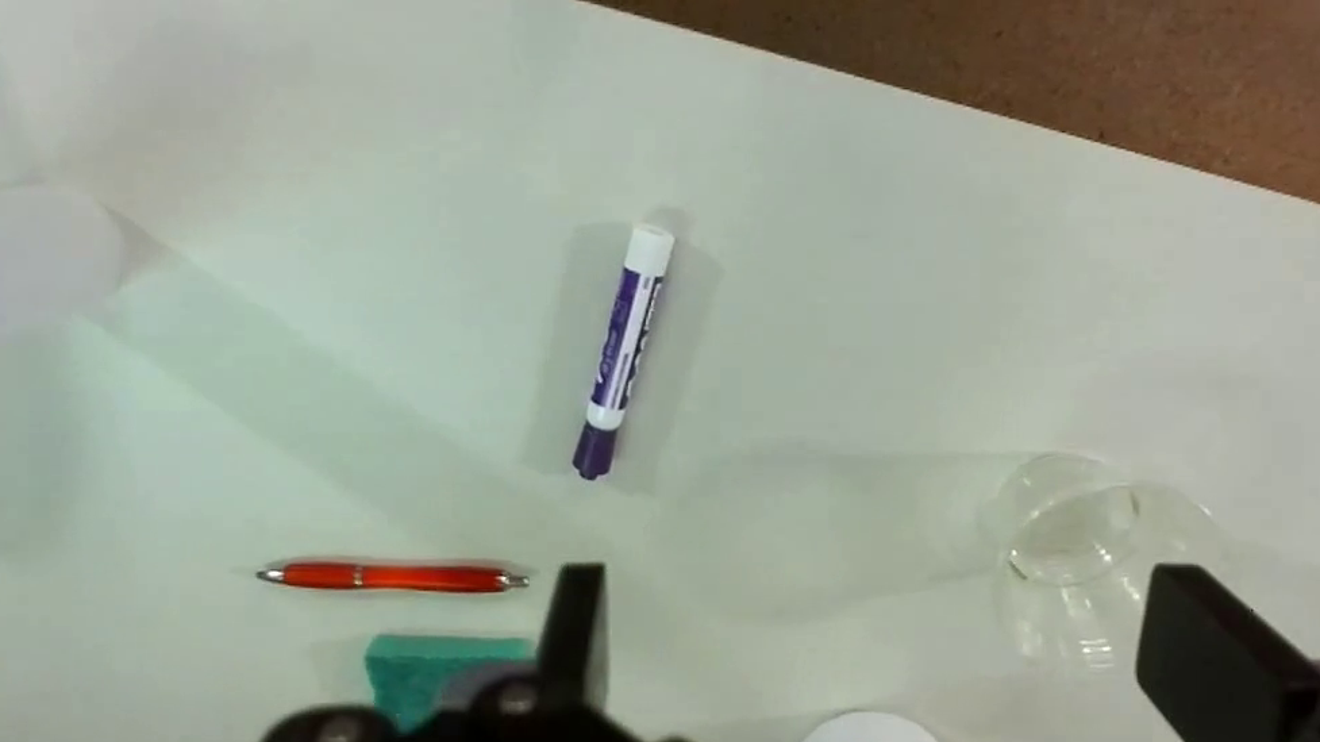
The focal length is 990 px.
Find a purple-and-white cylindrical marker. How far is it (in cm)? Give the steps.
Location: (650, 241)
Opposite edges: (585, 477), (656, 227)
Size in pixels = sqrt((656 - 585)^2 + (477 - 227)^2) = 260 px
True size ≈ 11.7 cm
Distance = focal length * true size / size in pixels = 990 * 11.7 / 260 = 44.5 cm
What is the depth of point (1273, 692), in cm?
12.5
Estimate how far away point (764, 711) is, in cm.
53.2
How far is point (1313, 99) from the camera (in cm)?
110.1
